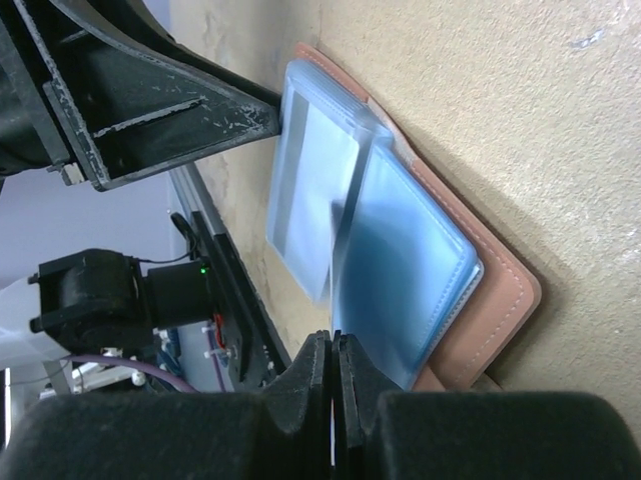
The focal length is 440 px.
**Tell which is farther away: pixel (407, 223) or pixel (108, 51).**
pixel (108, 51)

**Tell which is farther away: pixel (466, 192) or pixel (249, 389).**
pixel (249, 389)

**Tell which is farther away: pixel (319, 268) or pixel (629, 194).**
pixel (319, 268)

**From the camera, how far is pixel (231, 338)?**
40.6cm

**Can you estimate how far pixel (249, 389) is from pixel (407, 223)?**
30.5cm

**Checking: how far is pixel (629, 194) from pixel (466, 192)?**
4.8cm

